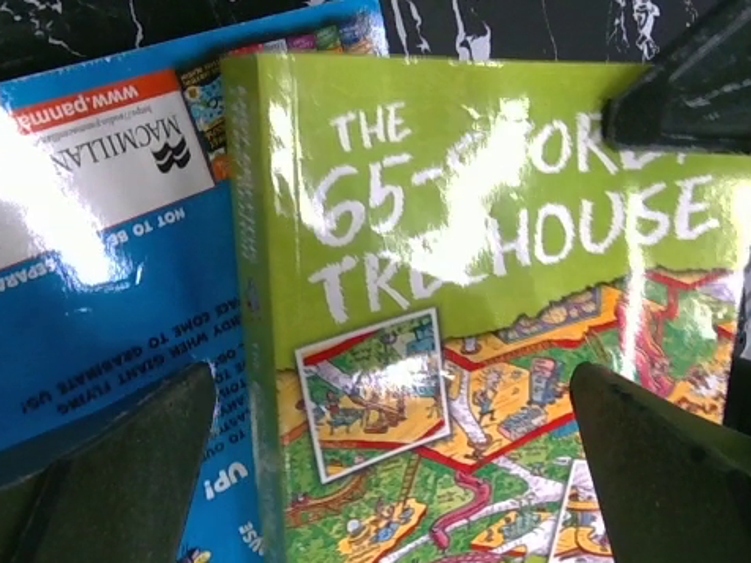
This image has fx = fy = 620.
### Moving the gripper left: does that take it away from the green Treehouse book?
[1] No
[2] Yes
2

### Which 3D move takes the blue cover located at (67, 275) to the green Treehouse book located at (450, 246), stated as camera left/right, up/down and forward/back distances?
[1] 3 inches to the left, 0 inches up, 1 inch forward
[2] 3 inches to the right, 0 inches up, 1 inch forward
2

